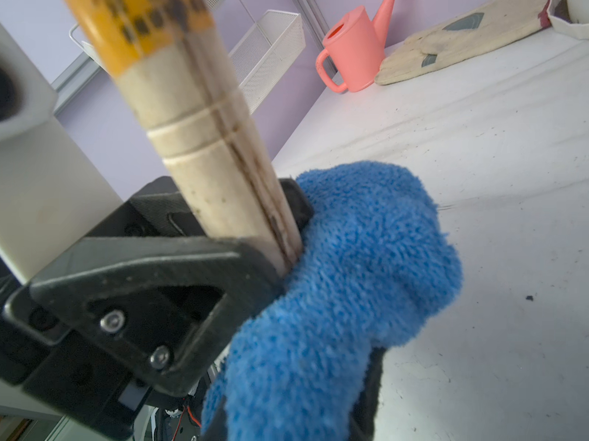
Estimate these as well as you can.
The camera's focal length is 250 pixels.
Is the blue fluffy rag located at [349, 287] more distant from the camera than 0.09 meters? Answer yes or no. no
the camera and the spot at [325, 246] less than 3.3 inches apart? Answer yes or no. yes
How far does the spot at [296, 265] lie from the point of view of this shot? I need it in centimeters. 6.3 centimeters
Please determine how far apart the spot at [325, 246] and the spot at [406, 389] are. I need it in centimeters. 21.2 centimeters
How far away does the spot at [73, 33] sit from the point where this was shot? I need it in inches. 16.2 inches
